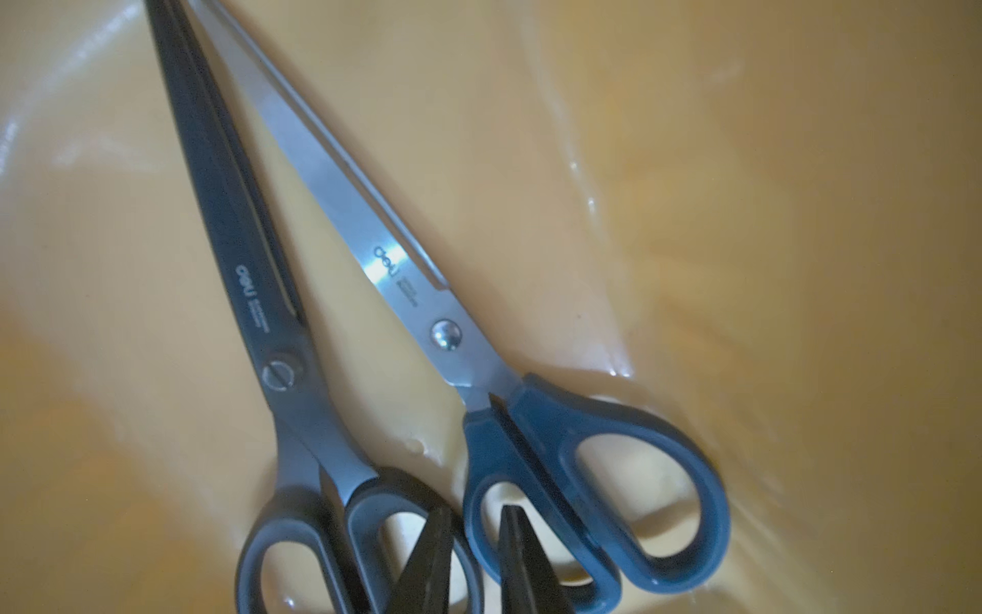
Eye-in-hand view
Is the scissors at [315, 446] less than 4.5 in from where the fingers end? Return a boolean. true
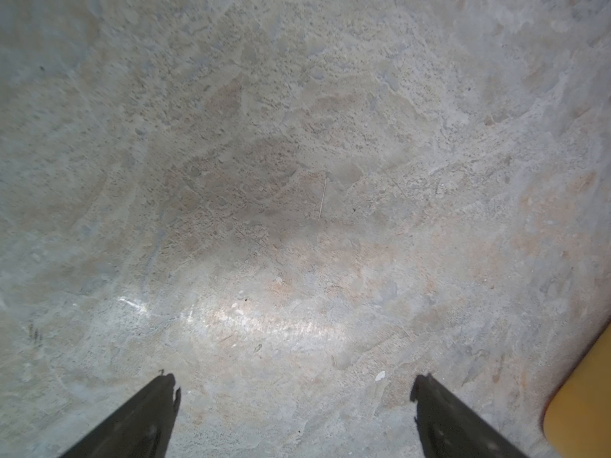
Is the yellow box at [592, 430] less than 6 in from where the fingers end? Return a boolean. false
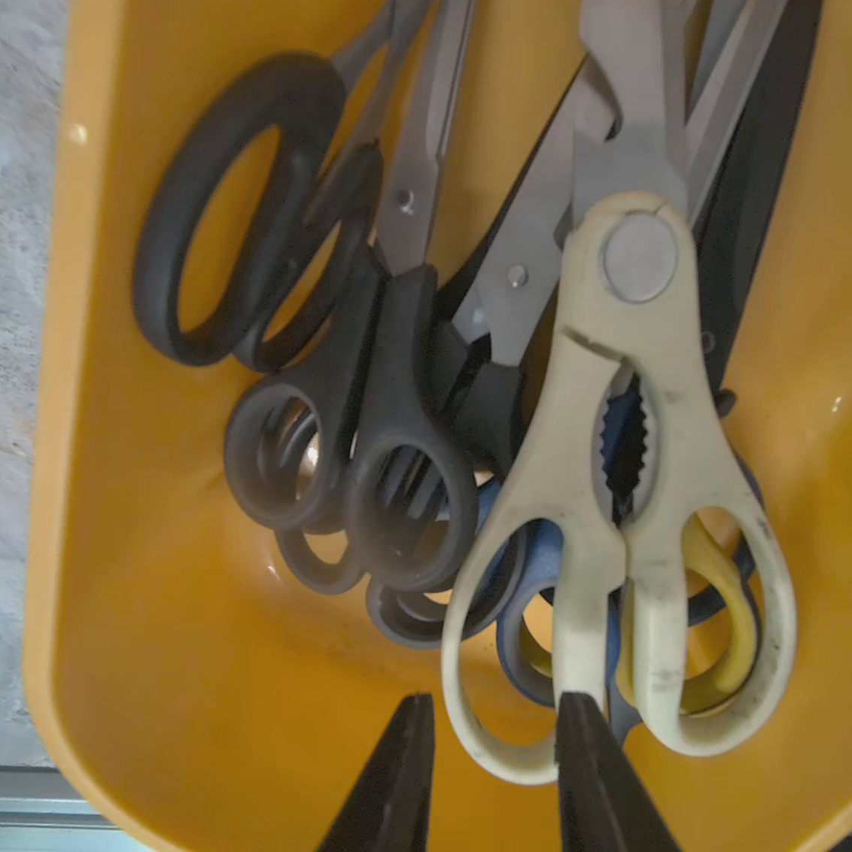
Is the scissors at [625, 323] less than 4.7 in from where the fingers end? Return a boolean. true
